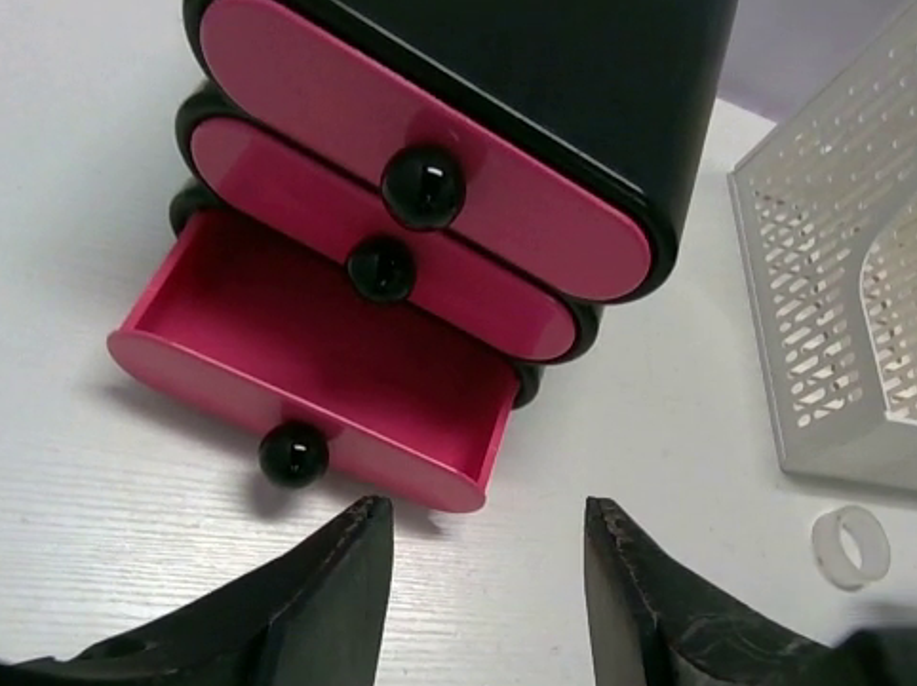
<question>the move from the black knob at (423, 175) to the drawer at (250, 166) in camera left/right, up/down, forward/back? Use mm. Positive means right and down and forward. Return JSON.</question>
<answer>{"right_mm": -76, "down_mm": -20, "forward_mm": 45}</answer>
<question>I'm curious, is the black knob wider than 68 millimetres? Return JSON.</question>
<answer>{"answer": false}</answer>
